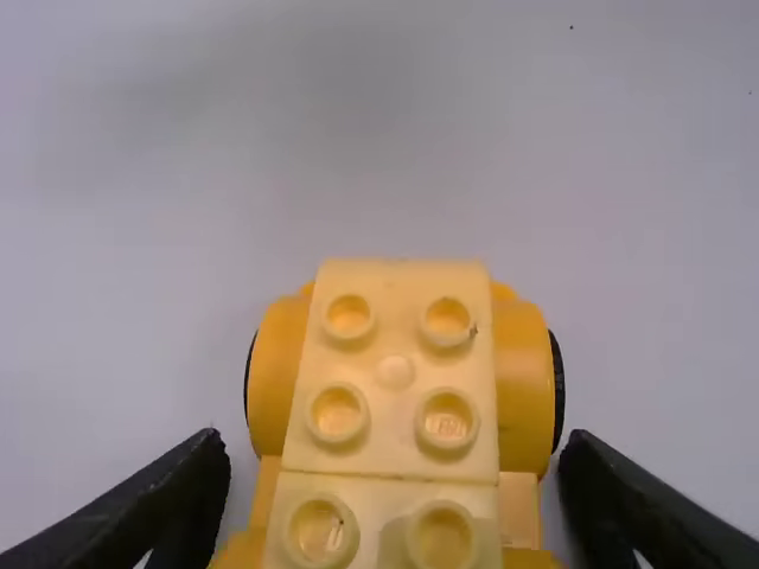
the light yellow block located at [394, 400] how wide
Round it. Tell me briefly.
About 3 centimetres, judging by the image.
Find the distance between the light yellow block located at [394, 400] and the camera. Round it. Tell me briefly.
7 centimetres or so.
